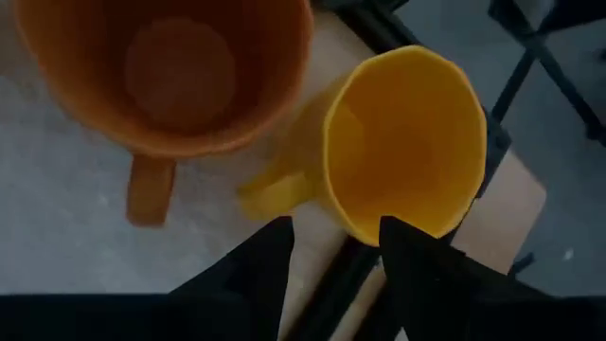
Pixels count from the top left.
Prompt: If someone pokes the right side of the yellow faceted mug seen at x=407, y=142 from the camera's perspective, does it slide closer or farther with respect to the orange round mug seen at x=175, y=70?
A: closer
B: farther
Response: A

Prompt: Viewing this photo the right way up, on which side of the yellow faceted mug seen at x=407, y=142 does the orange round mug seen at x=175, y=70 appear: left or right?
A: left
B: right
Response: A

